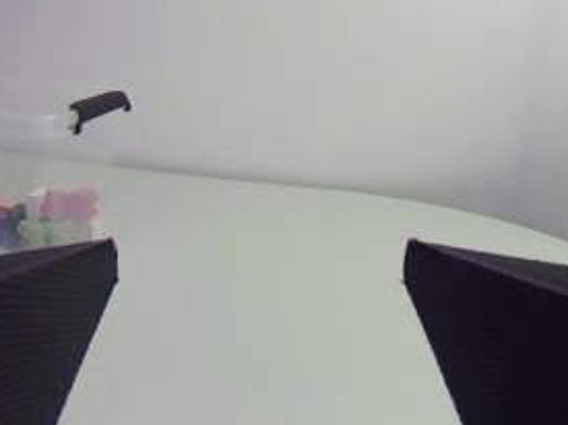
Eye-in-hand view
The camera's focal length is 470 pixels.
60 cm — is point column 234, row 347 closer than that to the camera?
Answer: Yes
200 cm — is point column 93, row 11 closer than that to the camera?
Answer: Yes
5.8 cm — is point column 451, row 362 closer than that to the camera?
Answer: No
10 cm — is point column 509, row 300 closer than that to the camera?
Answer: Yes
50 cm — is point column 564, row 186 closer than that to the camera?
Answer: No
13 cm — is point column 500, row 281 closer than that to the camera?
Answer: Yes
